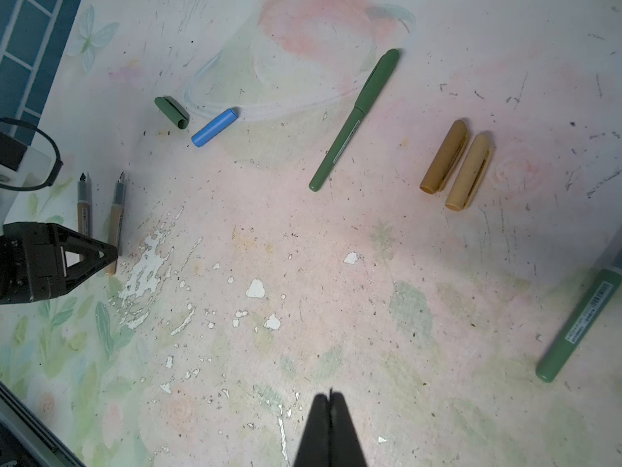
If you stretched a string from the spot at column 452, row 7 straight to the spot at column 338, row 320, how long would it be?
A) 2.7 in B) 11.1 in C) 5.5 in
B)
In the actual world, the spot at column 610, row 167 is how far from the spot at column 552, row 271?
A) 3.1 in B) 5.9 in
A)
Can you tell how far the spot at column 552, row 271 is from the camera?
A) 7.6 in B) 12.9 in
A)
which of the spot at column 253, row 316 and the spot at column 552, row 138 does the camera see from farther away
A) the spot at column 253, row 316 B) the spot at column 552, row 138
A)
